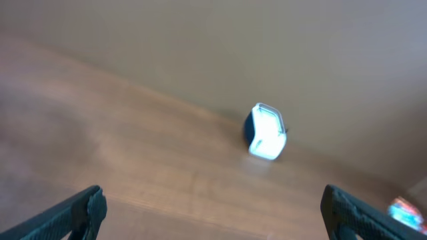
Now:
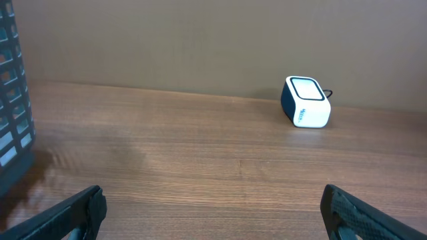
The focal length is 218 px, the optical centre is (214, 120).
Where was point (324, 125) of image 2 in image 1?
[274, 158]
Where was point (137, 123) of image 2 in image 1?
[98, 109]
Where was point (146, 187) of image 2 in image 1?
[92, 179]
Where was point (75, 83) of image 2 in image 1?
[35, 44]
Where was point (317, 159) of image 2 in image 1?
[262, 189]
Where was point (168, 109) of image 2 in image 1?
[134, 103]
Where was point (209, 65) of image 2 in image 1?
[186, 73]
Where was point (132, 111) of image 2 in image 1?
[95, 94]
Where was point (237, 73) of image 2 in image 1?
[210, 89]
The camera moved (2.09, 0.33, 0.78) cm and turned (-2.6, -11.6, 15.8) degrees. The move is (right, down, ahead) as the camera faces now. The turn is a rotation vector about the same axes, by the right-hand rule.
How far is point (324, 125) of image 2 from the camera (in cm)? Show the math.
In image 1: (274, 158)
Lens distortion: small
Without the rotation = (274, 158) rotated by (2.6, 11.6, -15.8) degrees = (332, 125)
Shift in x = 332 - 324 = 8 px, too small to triangulate
Estimated depth ≈ 52.1 cm
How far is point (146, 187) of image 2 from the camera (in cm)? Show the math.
In image 1: (92, 179)
Lens distortion: small
Without the rotation = (92, 179) rotated by (2.6, 11.6, -15.8) degrees = (162, 187)
Shift in x = 162 - 146 = 16 px
Pixels from centre = 162 - 214 = -52 px
Depth = (focal length × move right - pixels from centre × move ahead) / shift = (218 × 2.09 - (-52) × 0.78) / 16 = (455.62 - (-40.56)) / 16 = 496.18 / 16 = 31.0 cm
